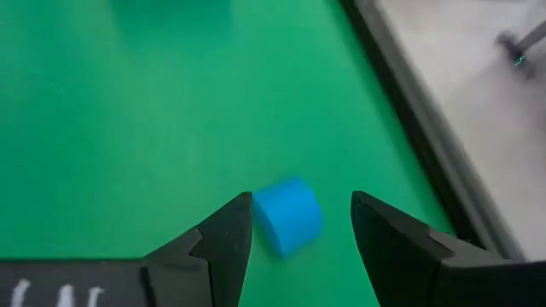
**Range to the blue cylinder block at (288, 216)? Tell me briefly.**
About 14.8 cm.

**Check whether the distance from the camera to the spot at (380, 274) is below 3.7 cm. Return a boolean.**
false

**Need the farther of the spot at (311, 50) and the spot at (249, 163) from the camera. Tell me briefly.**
The spot at (311, 50) is more distant.

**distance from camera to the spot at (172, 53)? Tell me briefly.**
Looks like 20.5 cm.

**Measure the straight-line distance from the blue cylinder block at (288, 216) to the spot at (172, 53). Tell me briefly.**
About 14.8 cm.

